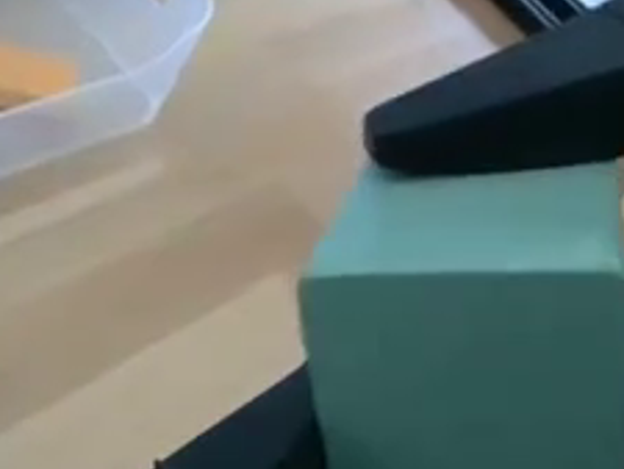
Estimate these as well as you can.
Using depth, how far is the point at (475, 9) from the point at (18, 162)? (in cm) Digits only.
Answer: 43.4
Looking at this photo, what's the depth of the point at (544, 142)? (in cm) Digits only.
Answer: 10.4
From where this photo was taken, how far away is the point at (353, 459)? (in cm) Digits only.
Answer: 9.5
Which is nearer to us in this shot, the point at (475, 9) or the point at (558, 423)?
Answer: point at (558, 423)
